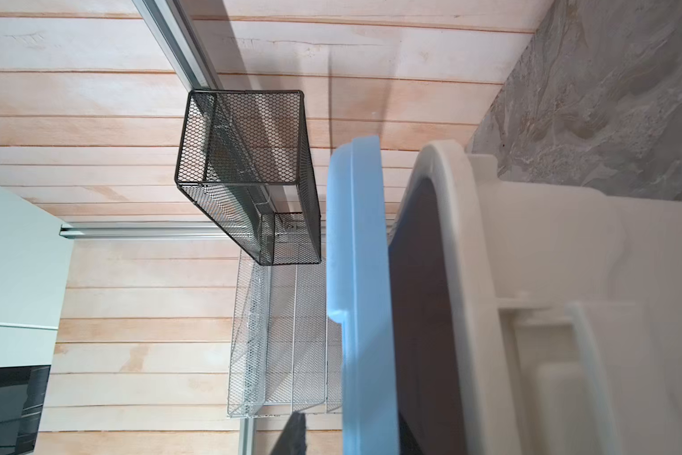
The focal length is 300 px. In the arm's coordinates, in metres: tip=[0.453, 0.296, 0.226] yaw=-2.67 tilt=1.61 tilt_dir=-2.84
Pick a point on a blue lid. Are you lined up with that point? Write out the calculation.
Blue lid: at (357, 242)
Where the gripper would land if it went straight down: (461, 429)
Gap right in the image ≈ 0.007 m, ignoring height (the point only appears left of the landing spot because of the viewpoint)
Gap up in the image ≈ -0.055 m, ignoring height (the point only appears above the landing spot because of the viewpoint)
Image right, in the arm's axes = (cos(yaw), sin(yaw)) = (cos(-2.67), sin(-2.67)) = (-0.891, -0.454)
Image up, in the arm's axes = (-sin(yaw), cos(yaw)) = (0.454, -0.891)
Move = gap right × image right + gap up × image up = 0.007 × (-0.891, -0.454) + (-0.055) × (0.454, -0.891) = (-0.031, 0.046) m
Target = tip + move = (0.453, 0.296) + (-0.031, 0.046) = (0.422, 0.342) m
Length of the move = √((-0.031)² + 0.046²) = 0.055 m
Lined up (within 0.02 m)? 0.055 ≥ 0.02, so no
